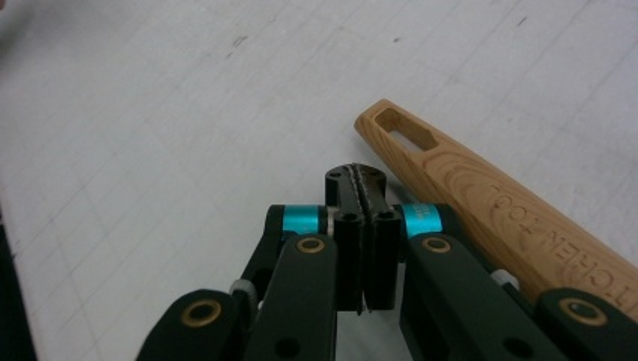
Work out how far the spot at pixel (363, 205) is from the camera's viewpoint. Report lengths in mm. The spot at pixel (363, 205) sits about 82mm away.
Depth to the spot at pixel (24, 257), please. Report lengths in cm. The depth is 16.5cm.
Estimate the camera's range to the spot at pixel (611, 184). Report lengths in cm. Roughly 8.6cm.
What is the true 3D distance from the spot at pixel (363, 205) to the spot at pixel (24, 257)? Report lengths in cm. About 18.3cm apart.
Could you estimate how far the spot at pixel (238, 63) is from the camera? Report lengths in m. About 0.162m from the camera.
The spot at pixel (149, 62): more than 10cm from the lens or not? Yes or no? yes
